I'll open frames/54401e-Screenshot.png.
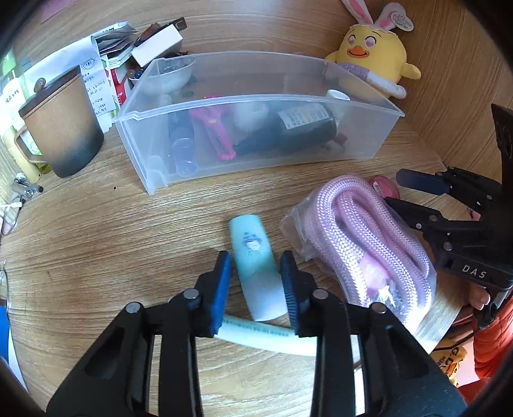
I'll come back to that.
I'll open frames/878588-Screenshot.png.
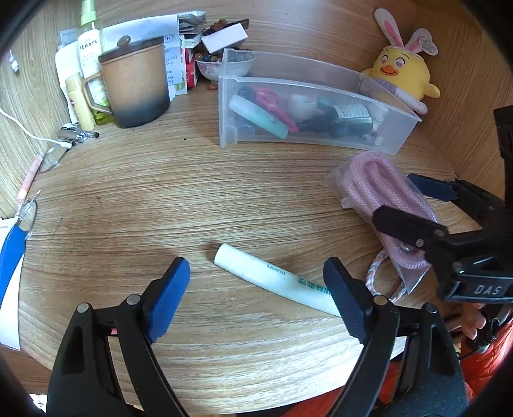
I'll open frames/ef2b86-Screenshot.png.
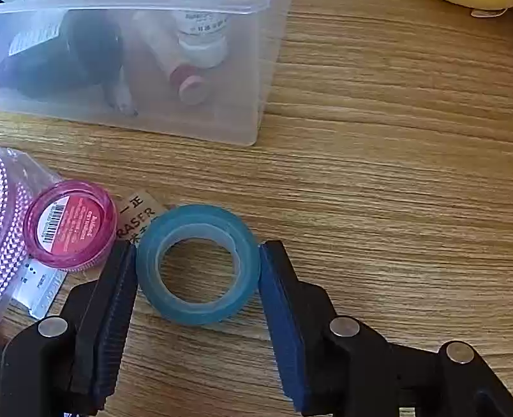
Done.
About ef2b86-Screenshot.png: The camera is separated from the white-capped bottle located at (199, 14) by 11.6 cm.
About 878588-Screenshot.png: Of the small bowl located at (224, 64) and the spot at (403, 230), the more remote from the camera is the small bowl located at (224, 64).
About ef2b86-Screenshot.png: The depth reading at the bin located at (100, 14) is 12.1 cm.
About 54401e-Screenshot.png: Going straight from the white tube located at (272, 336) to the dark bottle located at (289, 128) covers 14.5 cm.
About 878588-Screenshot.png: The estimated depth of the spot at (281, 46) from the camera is 31.0 cm.
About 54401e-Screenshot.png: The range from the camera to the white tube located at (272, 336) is 9.4 cm.
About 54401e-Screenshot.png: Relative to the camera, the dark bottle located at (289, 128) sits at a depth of 14.4 cm.
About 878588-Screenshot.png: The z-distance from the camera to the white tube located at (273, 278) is 11.4 cm.
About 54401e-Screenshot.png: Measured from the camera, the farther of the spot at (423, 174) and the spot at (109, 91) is the spot at (109, 91).
